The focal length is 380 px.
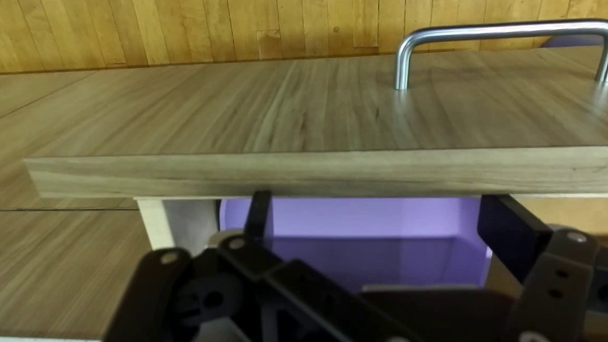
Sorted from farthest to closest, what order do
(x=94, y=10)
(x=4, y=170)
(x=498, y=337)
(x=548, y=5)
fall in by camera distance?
(x=94, y=10) > (x=548, y=5) > (x=4, y=170) > (x=498, y=337)

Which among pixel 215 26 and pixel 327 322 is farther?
pixel 215 26

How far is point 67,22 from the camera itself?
900 millimetres

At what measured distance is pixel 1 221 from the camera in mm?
353

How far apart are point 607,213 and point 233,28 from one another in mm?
773

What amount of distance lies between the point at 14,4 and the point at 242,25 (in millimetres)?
552

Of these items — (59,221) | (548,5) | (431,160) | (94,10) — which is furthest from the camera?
(94,10)

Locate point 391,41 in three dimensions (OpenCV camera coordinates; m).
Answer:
(0.188, -0.280, 0.824)

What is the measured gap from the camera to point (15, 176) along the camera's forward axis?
0.433 meters

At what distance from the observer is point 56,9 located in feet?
2.922

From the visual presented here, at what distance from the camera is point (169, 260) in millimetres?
107

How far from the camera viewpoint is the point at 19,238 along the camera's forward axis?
32.7 centimetres

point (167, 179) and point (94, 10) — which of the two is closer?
point (167, 179)

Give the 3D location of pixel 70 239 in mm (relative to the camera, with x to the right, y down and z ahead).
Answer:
(-194, 57, 320)

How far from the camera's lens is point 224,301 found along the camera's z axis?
118mm

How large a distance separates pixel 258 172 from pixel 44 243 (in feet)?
0.863

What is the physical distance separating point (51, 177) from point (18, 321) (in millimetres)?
143

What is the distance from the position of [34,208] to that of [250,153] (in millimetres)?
328

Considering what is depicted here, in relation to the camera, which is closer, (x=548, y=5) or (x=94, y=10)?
(x=548, y=5)

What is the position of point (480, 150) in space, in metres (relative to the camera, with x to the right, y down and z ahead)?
(0.064, -0.007, 0.139)

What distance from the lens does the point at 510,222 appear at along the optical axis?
0.449 ft

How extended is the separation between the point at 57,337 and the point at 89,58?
2.879ft

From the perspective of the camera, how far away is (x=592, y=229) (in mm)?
283
